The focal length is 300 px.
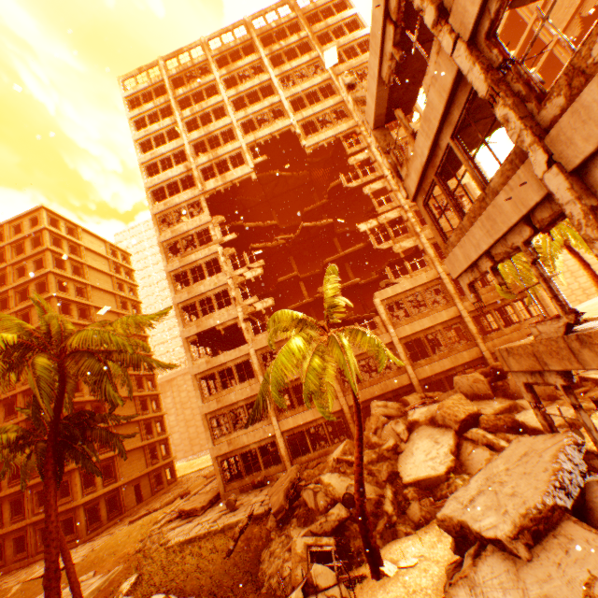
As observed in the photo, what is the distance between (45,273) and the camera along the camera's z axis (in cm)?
3384

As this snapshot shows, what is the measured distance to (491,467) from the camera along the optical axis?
7094 millimetres

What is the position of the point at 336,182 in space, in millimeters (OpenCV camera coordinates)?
(3431, -10547, 27109)

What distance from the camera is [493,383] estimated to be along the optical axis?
15.9 metres

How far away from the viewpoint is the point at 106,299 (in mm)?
41406

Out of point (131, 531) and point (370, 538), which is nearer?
point (370, 538)

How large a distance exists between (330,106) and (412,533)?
30.3m

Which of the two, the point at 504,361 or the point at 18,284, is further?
the point at 18,284

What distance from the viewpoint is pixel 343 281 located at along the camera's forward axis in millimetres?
36250

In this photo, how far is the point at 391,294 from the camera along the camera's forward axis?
860 inches

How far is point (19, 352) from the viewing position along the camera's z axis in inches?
471

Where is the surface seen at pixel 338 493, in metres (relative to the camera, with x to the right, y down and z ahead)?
(1.65, 8.10, 12.43)

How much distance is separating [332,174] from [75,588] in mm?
33166

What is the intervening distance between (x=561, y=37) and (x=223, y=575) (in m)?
17.7

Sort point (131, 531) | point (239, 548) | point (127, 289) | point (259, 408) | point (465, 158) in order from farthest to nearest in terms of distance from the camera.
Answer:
1. point (127, 289)
2. point (131, 531)
3. point (239, 548)
4. point (259, 408)
5. point (465, 158)

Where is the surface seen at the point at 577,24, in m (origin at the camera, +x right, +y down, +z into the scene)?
(22.13, -21.75, 23.72)

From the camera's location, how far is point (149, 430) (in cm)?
4297

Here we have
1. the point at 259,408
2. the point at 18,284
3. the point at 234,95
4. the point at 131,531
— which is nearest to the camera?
the point at 259,408

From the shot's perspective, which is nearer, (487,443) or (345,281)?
(487,443)

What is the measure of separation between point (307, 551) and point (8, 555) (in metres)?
36.0

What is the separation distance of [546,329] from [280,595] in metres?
11.0

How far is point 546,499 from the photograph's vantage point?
532cm

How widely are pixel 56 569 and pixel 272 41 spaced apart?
42.3 m
